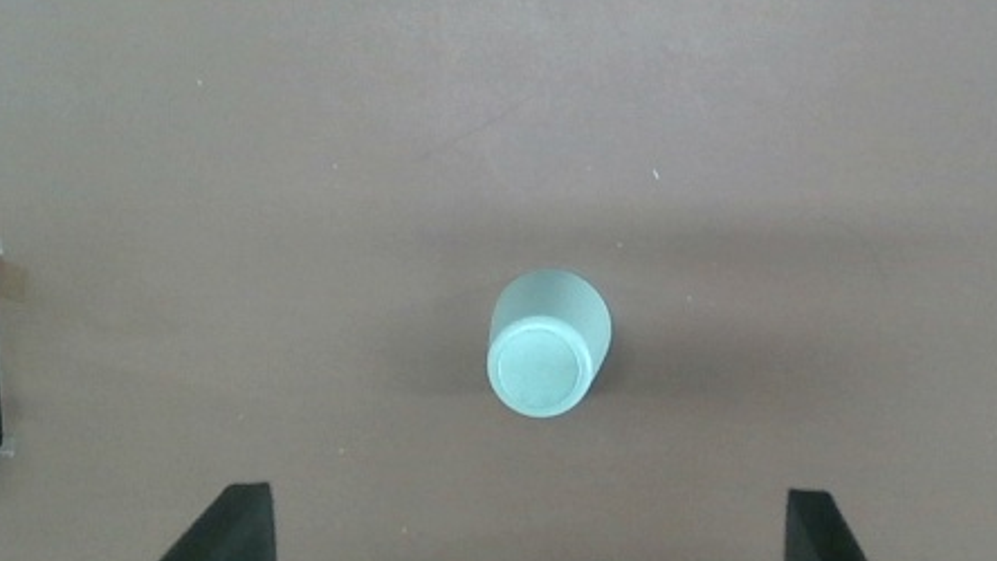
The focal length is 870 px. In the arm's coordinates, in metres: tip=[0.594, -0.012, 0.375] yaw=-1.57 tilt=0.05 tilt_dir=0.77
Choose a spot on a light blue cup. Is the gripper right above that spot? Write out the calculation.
Light blue cup: pixel (549, 319)
Spot straight below the gripper: (594, 242)
Gap right in the image: about -0.022 m
Gap up in the image: about -0.030 m
Image right, in the arm's axes = (cos(yaw), sin(yaw)) = (cos(-1.57), sin(-1.57)) = (0.001, -1.000)
Image up, in the arm's axes = (-sin(yaw), cos(yaw)) = (1.000, 0.001)
Move = gap right * image right + gap up * image up = -0.022 * (0.001, -1.000) + (-0.030) * (1.000, 0.001) = (-0.030, 0.022) m
Goal = tip + move = (0.594, -0.012) + (-0.030, 0.022) = (0.564, 0.010) m
Length of the move = sqrt((-0.030)^2 + 0.022^2) = 0.037 m
Lined up (within 0.02 m)? 0.037 >= 0.02, so no
